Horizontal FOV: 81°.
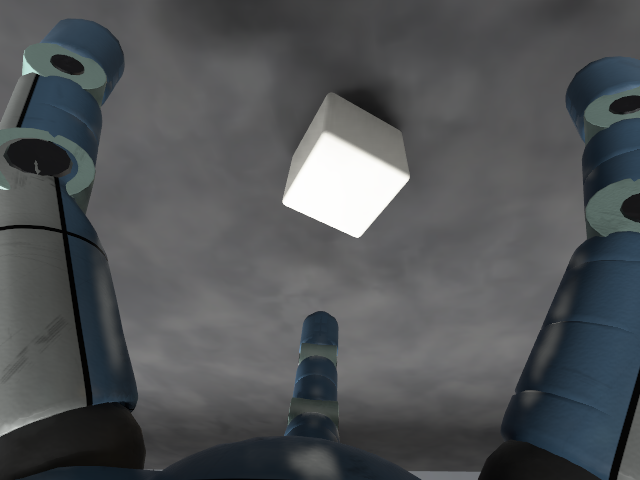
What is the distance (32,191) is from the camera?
0.203ft

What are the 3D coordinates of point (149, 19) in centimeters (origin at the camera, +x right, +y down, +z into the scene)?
(-5.9, -7.6, 12.9)

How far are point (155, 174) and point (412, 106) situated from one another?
117 mm

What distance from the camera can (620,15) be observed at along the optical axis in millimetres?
119

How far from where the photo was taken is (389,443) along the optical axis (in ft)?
1.243

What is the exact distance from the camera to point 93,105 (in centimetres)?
8.6

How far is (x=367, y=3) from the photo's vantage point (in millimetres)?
121

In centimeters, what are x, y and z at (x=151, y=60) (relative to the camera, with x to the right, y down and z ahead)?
(-6.2, -6.6, 13.8)

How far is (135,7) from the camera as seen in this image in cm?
12.7

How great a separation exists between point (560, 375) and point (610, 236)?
0.027 metres

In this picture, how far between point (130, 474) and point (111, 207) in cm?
17.4

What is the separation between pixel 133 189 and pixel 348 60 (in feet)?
0.384

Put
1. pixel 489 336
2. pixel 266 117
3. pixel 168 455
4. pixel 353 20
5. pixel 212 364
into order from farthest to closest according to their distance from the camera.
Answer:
pixel 168 455
pixel 212 364
pixel 489 336
pixel 266 117
pixel 353 20

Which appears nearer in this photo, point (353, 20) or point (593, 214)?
point (593, 214)

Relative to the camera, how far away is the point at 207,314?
0.246 metres

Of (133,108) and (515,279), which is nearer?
(133,108)

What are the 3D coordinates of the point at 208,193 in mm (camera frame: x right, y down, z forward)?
(-53, -22, 178)

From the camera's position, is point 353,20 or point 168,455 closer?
point 353,20

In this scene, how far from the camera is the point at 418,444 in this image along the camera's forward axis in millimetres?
375

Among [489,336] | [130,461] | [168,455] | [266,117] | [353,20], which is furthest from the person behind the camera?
[168,455]

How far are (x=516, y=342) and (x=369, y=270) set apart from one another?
119mm

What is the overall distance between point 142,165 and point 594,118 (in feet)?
0.546

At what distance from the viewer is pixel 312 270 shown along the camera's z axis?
210 mm
